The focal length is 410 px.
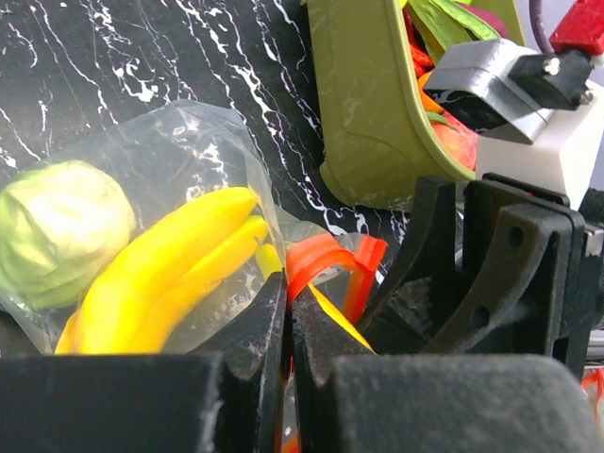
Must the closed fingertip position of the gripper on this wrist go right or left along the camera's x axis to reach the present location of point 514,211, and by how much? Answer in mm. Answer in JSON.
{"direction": "right", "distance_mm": 82}

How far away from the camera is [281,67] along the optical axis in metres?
0.51

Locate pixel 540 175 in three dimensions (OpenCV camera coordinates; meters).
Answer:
(0.098, -0.021, 0.168)

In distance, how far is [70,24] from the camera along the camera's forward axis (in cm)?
36.4

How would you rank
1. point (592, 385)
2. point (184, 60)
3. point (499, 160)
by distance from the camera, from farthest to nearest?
1. point (592, 385)
2. point (184, 60)
3. point (499, 160)

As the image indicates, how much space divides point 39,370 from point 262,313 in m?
0.07

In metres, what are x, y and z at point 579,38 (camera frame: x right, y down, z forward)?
(0.095, -0.064, 0.140)

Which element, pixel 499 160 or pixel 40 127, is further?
pixel 40 127

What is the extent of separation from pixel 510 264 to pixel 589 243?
2.7 cm

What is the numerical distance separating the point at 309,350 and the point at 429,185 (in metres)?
0.14

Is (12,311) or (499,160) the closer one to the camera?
(499,160)

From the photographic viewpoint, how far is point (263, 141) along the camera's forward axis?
463 millimetres

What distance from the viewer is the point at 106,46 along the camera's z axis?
379 mm

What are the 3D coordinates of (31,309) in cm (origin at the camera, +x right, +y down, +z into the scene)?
(-17.7, 5.4, 26.1)

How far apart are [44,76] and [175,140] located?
0.12 metres

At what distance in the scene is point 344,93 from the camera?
1.505 ft

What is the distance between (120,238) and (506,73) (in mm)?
236

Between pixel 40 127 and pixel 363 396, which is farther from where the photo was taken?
pixel 40 127

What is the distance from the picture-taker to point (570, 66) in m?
0.14

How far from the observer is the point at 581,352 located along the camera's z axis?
0.17 meters

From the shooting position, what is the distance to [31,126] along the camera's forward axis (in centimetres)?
32.3

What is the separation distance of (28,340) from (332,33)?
0.44 meters

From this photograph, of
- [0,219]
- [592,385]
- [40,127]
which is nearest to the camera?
[0,219]

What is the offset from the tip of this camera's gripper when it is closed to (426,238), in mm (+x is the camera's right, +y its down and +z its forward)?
(65, -14, 50)

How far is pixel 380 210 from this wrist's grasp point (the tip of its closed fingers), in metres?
0.42

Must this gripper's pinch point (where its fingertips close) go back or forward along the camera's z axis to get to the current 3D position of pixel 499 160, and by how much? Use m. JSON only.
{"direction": "forward", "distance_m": 0.037}

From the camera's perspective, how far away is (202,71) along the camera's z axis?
1.432 ft
